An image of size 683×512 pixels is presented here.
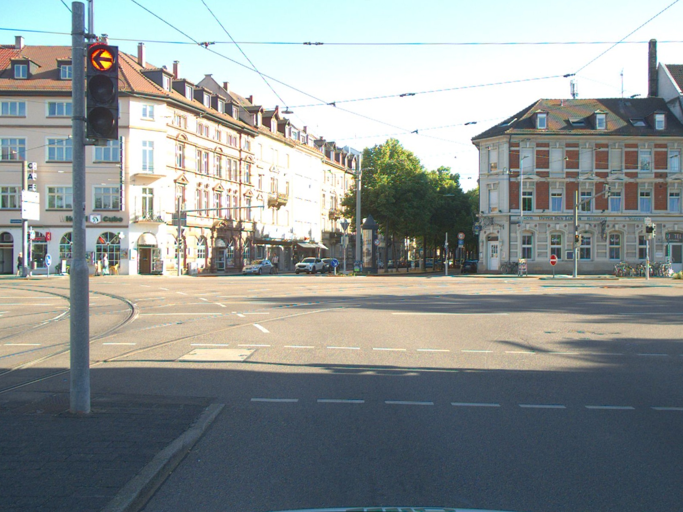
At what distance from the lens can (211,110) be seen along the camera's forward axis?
229ft

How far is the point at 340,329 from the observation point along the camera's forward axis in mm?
13140

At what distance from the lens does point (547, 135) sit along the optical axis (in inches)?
2233

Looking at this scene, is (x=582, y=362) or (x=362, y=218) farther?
(x=362, y=218)

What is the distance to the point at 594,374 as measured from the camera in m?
8.75

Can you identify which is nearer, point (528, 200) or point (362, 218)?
point (528, 200)

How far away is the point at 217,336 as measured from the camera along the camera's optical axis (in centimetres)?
1194

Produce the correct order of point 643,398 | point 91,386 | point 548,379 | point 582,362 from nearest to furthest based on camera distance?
point 91,386 < point 643,398 < point 548,379 < point 582,362

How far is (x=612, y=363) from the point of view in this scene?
9.69 m

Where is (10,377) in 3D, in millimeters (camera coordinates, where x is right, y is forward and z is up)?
(-3755, 7972, -1321)

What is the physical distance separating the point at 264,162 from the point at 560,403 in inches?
2910

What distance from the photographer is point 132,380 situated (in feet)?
25.4

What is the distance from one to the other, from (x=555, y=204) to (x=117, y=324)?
50.0 metres

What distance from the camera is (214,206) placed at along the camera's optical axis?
6818 centimetres

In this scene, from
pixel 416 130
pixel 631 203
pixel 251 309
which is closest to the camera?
pixel 251 309

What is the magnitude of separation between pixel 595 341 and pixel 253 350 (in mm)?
6044

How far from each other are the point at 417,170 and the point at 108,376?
6321 cm

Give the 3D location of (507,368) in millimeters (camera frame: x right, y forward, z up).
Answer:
(2196, 9034, -1413)

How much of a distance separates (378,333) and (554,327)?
4.02 meters

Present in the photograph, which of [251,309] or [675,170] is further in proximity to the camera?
[675,170]

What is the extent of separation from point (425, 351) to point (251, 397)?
4.11 m

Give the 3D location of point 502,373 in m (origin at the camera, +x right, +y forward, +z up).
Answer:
(2.05, 8.74, -1.43)

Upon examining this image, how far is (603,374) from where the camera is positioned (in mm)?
8790
